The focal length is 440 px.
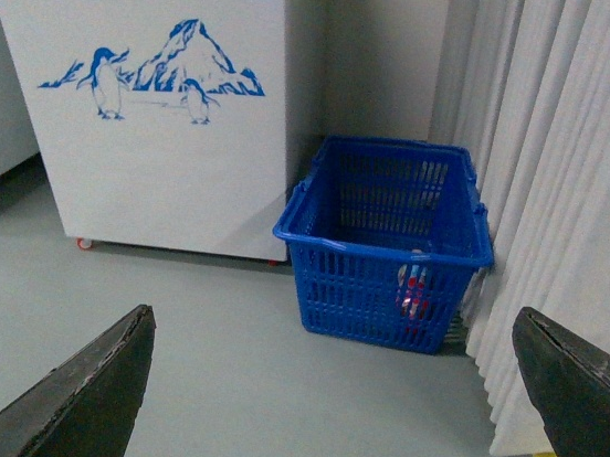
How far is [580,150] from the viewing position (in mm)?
458

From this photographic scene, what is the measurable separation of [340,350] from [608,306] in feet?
1.446

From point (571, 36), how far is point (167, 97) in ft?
2.011

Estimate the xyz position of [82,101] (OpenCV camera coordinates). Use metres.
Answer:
(-0.414, -0.238, 0.801)

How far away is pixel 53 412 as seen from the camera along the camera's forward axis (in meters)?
0.067

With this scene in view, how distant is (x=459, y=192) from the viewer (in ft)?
2.830

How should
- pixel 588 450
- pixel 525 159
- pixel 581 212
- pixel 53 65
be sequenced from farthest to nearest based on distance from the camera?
pixel 53 65, pixel 525 159, pixel 581 212, pixel 588 450

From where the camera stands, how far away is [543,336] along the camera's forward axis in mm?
91

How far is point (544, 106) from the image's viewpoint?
1.766 ft

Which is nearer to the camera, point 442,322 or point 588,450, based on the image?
point 588,450

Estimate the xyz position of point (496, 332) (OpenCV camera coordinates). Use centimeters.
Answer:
(29.5, 16.1, 68.3)

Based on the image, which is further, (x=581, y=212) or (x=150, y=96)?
(x=150, y=96)

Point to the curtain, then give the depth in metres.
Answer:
(559, 153), 0.504 metres

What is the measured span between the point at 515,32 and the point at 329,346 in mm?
586

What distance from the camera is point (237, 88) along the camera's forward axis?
2.465 ft

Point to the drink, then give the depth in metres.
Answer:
[412,290], 0.732 metres

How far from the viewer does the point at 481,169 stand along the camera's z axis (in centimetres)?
79.8

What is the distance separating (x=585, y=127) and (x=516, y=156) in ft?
0.591

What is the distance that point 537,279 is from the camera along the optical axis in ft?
1.775
